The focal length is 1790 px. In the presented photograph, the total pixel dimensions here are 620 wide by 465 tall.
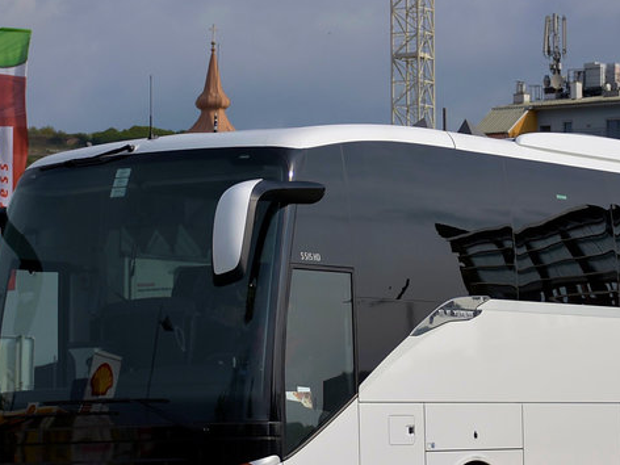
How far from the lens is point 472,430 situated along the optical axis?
13.1 m

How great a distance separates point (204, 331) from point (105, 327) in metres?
0.73

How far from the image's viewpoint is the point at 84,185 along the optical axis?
12700 mm

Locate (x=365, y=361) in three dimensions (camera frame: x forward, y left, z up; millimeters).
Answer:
(12249, -381, -882)

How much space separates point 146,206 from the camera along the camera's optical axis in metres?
12.3

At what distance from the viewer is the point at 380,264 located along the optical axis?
495 inches

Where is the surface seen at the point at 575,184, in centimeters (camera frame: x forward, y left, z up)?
(1491, -221, 40)

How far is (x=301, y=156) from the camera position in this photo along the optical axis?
12.2m

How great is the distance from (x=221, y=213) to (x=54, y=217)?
229cm

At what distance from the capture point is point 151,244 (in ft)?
39.9

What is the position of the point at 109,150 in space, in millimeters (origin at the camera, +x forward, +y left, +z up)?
(12898, 1440, 590)

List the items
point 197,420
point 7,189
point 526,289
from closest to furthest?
1. point 197,420
2. point 526,289
3. point 7,189

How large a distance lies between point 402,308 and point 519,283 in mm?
1555

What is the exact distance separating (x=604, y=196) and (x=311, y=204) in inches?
156

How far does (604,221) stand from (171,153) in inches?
169

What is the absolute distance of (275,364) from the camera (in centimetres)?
1156

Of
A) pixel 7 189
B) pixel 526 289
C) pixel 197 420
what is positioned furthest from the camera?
pixel 7 189

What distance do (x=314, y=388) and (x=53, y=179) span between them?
259 centimetres

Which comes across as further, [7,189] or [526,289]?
[7,189]

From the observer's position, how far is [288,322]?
38.4 ft

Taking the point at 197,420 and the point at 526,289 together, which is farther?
the point at 526,289

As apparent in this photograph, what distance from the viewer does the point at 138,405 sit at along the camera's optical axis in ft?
38.3
